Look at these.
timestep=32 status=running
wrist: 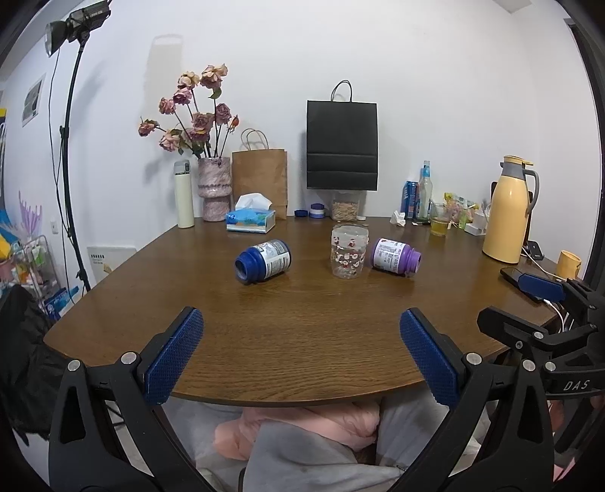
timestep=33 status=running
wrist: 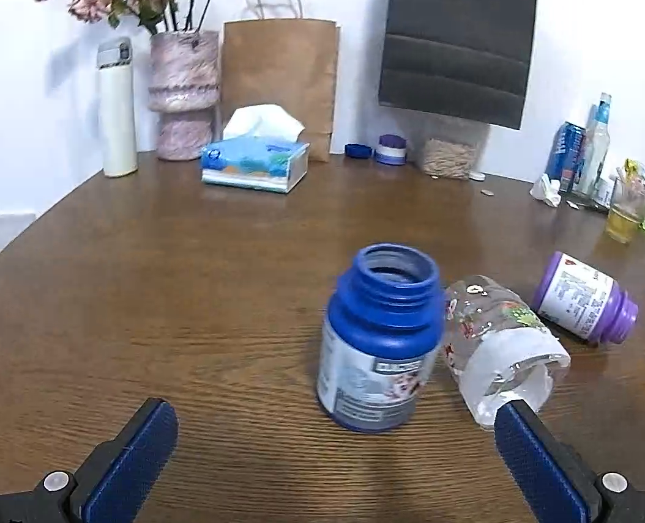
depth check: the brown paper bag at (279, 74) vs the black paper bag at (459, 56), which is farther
the brown paper bag
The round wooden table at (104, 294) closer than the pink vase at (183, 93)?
yes
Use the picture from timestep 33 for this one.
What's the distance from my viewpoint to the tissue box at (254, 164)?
about 495 millimetres
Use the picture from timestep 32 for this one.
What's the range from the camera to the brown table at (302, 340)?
about 277 millimetres
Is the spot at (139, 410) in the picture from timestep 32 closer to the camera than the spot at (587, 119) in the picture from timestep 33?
yes
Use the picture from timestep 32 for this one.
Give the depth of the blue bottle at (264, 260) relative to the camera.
about 394 millimetres
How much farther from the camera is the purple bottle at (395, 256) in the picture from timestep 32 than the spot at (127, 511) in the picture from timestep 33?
363 millimetres
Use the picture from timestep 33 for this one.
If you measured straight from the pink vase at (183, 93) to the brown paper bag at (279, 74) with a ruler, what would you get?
about 169 millimetres
